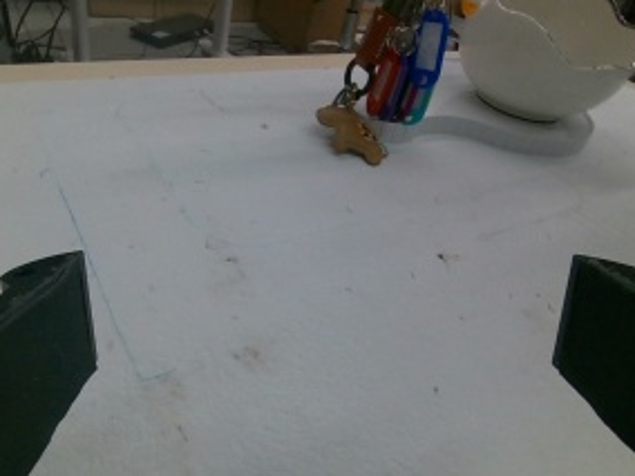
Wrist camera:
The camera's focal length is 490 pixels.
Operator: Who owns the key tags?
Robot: I can't tell who owns them from the photo.
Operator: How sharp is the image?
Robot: Somewhat soft and grainy
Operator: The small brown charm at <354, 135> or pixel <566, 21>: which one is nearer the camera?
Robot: small brown charm at <354, 135>
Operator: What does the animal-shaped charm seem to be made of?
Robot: It looks like it's made of wood or leather, but it's hard to be certain.
